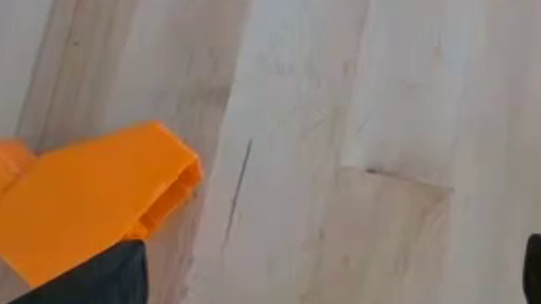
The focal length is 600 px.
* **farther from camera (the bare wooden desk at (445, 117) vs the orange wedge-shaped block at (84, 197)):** bare wooden desk
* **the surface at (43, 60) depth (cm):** 23.7
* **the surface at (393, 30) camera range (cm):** 24.5
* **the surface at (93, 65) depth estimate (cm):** 23.6
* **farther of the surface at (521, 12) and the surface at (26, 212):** surface at (521, 12)
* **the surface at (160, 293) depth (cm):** 21.2
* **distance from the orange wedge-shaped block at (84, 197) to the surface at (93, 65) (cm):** 6.8
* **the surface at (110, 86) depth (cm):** 23.4
